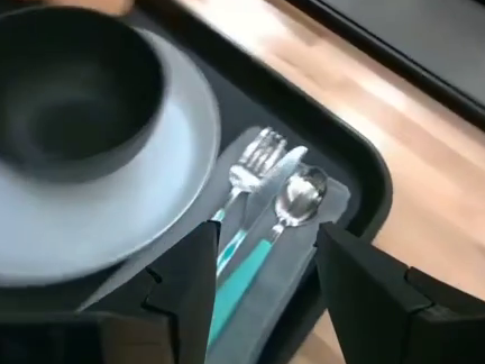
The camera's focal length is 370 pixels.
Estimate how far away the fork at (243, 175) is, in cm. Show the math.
True size ≈ 3.0 cm
Endpoints: (231, 166), (257, 186)
Size in the image = √((257 − 231)² + (186 − 166)²) = 33 px
Depth = focal length × true size ÷ size in the image = 370 × 3.0 ÷ 33 = 33.6 cm
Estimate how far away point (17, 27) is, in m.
0.280
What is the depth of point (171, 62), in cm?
36.1
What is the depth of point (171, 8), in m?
0.408
